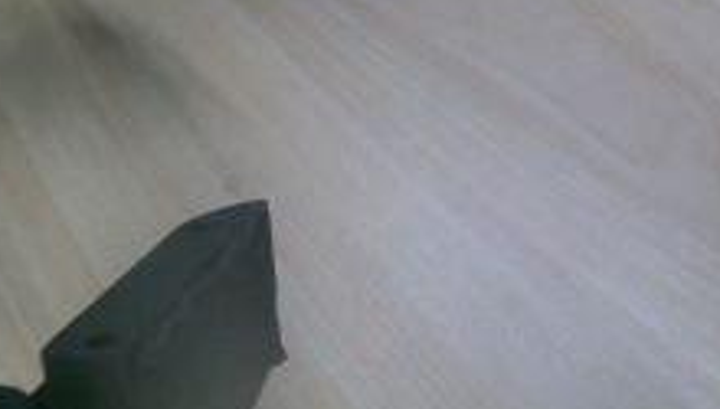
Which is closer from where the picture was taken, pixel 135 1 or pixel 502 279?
pixel 502 279

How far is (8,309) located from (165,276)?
157mm

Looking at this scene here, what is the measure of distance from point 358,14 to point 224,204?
0.077 m

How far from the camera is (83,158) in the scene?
23.2 cm

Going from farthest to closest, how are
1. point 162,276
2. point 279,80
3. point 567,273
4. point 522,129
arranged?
point 279,80 → point 522,129 → point 567,273 → point 162,276

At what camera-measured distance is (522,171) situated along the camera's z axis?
0.181 metres

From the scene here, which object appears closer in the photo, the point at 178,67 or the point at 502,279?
the point at 502,279

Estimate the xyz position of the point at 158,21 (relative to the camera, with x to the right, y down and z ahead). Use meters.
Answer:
(-0.069, -0.064, 0.263)

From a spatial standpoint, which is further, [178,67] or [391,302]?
[178,67]

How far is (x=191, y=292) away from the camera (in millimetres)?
67

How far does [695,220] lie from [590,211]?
25 mm

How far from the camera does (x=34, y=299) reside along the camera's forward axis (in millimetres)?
206

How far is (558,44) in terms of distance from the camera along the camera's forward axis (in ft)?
0.662

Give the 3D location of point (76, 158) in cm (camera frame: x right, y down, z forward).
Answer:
(-8.4, -1.4, 23.3)

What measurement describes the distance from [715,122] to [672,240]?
38 mm

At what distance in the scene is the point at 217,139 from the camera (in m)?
0.220

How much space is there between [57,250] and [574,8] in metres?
0.164

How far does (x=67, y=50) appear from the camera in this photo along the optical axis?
0.881 feet

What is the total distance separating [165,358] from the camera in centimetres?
6.2

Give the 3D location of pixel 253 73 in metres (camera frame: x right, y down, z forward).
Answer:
(-0.032, -0.041, 0.232)

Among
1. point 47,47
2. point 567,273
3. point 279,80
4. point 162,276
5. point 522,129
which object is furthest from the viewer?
point 47,47

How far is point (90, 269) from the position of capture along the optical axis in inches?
8.11

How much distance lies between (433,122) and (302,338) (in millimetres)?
69
